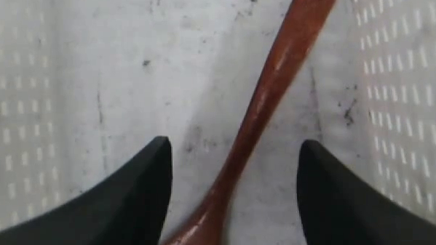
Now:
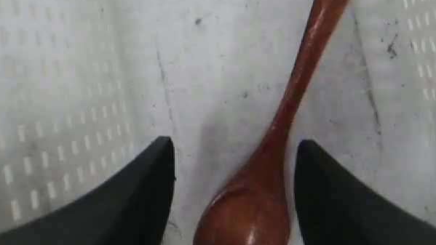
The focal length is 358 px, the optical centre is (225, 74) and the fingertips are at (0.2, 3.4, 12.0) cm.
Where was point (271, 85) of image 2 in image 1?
[218, 141]
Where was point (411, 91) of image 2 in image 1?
[366, 163]
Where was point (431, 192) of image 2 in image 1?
out of view
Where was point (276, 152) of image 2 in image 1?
[215, 218]
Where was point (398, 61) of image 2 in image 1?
[355, 129]
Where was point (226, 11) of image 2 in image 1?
[177, 55]
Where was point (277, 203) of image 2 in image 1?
out of view
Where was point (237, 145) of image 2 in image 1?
[175, 203]
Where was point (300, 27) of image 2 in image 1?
[255, 82]
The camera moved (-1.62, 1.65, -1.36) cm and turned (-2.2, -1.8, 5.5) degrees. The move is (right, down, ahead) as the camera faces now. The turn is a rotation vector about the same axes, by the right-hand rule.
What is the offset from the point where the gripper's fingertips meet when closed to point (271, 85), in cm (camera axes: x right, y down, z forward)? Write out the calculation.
Match in image 1: (218, 141)
Lens distortion: small
Corrected for the turn = (218, 141) rotated by (2.2, 1.8, -5.5) degrees = (235, 127)
Parallax in y = 127 - 85 = 42 px
Pixels from centre = 127 - 74 = 53 px
Depth = (focal length × move down - pixels from centre × move ahead) / parallax = (358 × 1.65 - 53 × (-1.36)) / 42 = (590.7 - (-72.08)) / 42 = 662.78 / 42 = 15.8 cm
Right of the camera = (x - centre x) × depth / focal length = (271 - 225) × 15.8 / 358 = 2.0 cm
Down from the camera = (y - centre y) × depth / focal length = (85 - 74) × 15.8 / 358 = 0.5 cm
Offset = (right, down, depth) - fingertips = (2.0, 0.5, 15.8) - (0.2, 3.4, 12.0) = (1.8, -2.9, 3.8) cm
Between the fingers? no
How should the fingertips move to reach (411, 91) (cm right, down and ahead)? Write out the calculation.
Match in image 1: (366, 163)
Lens distortion: small
Corrected for the turn = (366, 163) rotated by (2.2, 1.8, -5.5) degrees = (385, 135)
Parallax in y = 135 - 91 = 44 px
Pixels from centre = 135 - 74 = 61 px
Depth = (focal length × move down - pixels from centre × move ahead) / parallax = (358 × 1.65 - 61 × (-1.36)) / 44 = (590.7 - (-82.96)) / 44 = 673.66 / 44 = 15.3 cm
Right of the camera = (x - centre x) × depth / focal length = (411 - 225) × 15.3 / 358 = 7.9 cm
Down from the camera = (y - centre y) × depth / focal length = (91 - 74) × 15.3 / 358 = 0.7 cm
Offset = (right, down, depth) - fingertips = (7.9, 0.7, 15.3) - (0.2, 3.4, 12.0) = (7.7, -2.7, 3.3) cm
Between the fingers? no
